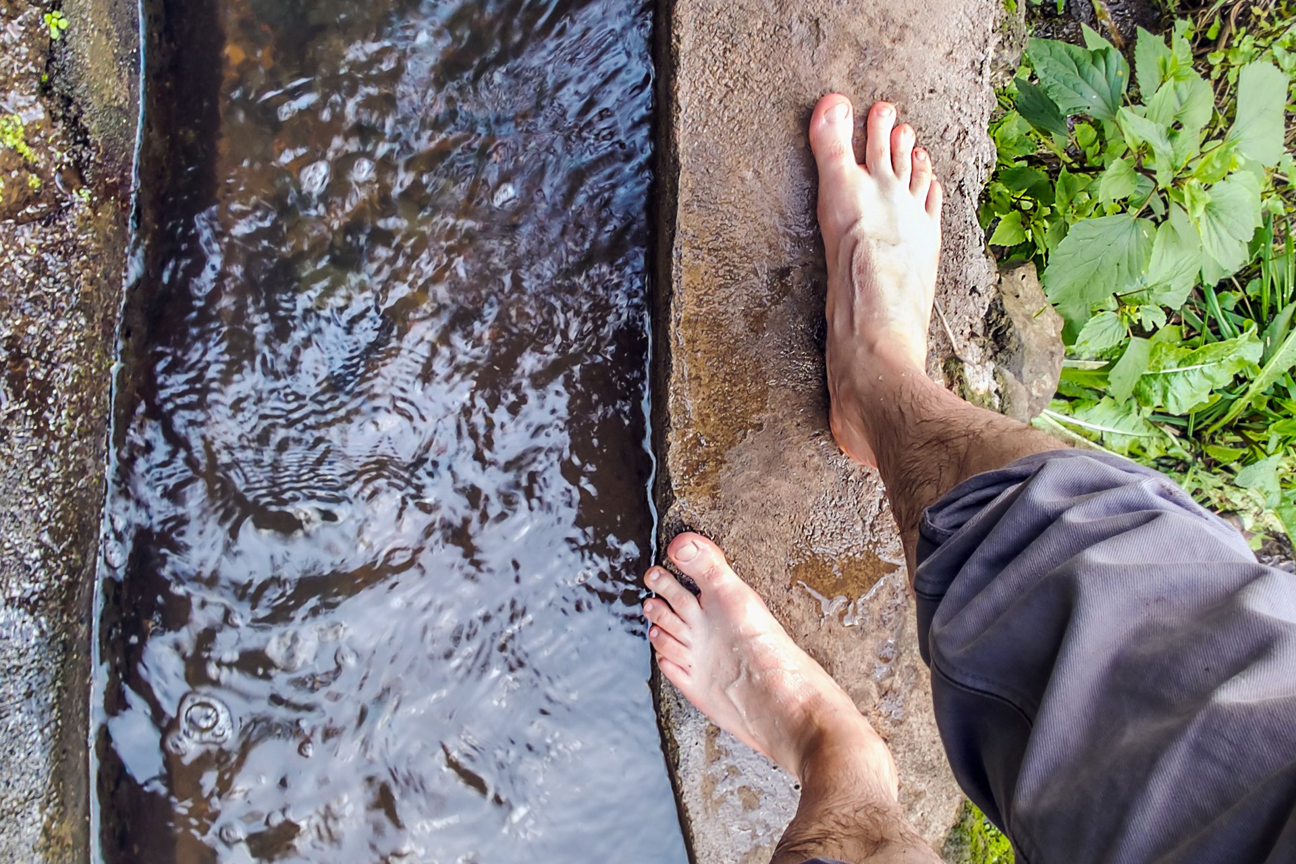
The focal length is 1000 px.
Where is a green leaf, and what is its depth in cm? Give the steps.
Location: (1194, 372)
Edge pixels: (1134, 394), (1261, 346)
Size in pixels = √((1261 - 1134)² + (394 - 346)²) = 136 px
Actual size ≈ 11.4 cm
Distance from the camera = focal length × actual size / size in pixels = 1000 × 11.4 / 136 = 83.8 cm
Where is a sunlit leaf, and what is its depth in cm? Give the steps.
Location: (1097, 263)
Edge pixels: (1054, 302), (1147, 219)
Size in pixels = √((1147 - 1054)² + (302 - 219)²) = 125 px
Actual size ≈ 8.3 cm
Distance from the camera = focal length × actual size / size in pixels = 1000 × 8.3 / 125 = 66.4 cm
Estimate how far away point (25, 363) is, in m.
0.673
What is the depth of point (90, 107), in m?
0.691
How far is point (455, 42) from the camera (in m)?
0.736
